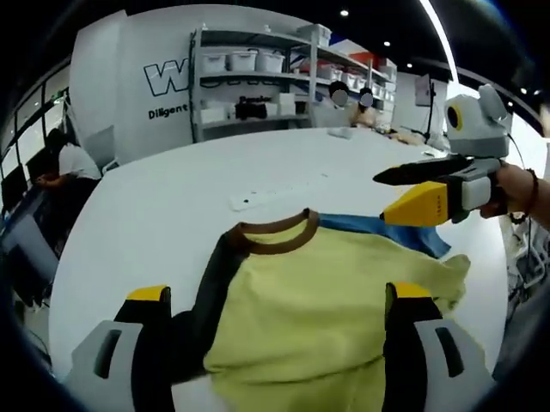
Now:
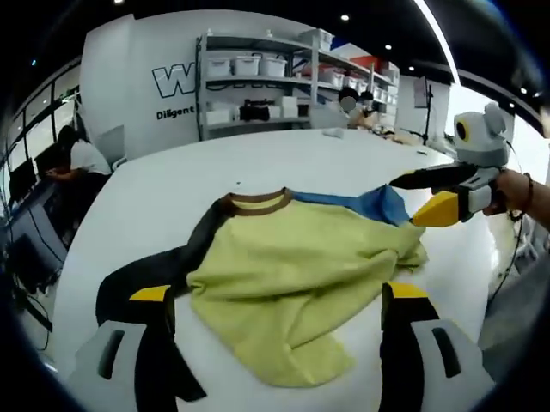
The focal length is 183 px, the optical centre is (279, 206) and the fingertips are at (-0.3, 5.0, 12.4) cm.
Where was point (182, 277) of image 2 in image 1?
[198, 360]
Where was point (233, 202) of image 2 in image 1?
[246, 235]
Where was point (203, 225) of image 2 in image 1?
[211, 272]
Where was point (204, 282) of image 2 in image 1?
[226, 366]
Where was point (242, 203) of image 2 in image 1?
[258, 236]
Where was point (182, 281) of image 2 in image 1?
[198, 365]
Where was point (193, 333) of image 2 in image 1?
out of view
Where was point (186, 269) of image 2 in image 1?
[201, 350]
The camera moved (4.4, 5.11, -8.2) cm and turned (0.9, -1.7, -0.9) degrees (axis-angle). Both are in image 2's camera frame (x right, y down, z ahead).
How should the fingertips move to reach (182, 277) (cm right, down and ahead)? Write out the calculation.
Same point in image 1: (198, 360)
Lens distortion: too large to triangulate
Estimated depth ≈ 18.5 cm
Right of the camera ≈ -11.6 cm
Down from the camera ≈ 8.6 cm
Offset = (right, down, depth) - fingertips = (-11.6, 8.6, 18.5) - (-0.3, 5.0, 12.4) = (-11.3, 3.6, 6.1) cm
Between the fingers? no
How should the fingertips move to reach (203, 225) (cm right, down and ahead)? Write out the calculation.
Same point in image 1: (211, 272)
Lens distortion: too large to triangulate
Estimated depth ≈ 26.1 cm
Right of the camera ≈ -11.6 cm
Down from the camera ≈ 2.9 cm
Offset = (right, down, depth) - fingertips = (-11.6, 2.9, 26.1) - (-0.3, 5.0, 12.4) = (-11.3, -2.1, 13.7) cm
Between the fingers? no
